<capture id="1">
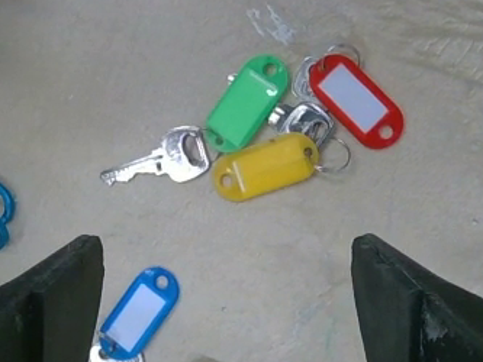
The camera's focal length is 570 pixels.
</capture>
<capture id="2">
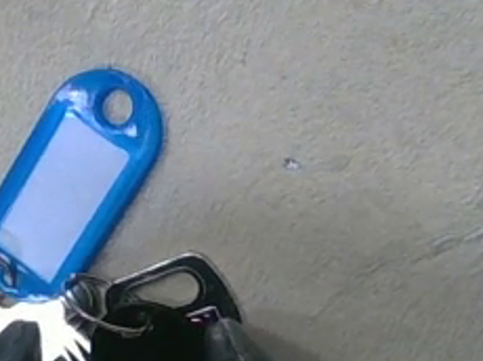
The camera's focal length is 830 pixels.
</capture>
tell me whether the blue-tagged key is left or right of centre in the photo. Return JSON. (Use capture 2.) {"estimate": "left"}
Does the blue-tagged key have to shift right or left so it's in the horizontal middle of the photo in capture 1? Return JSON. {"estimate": "right"}
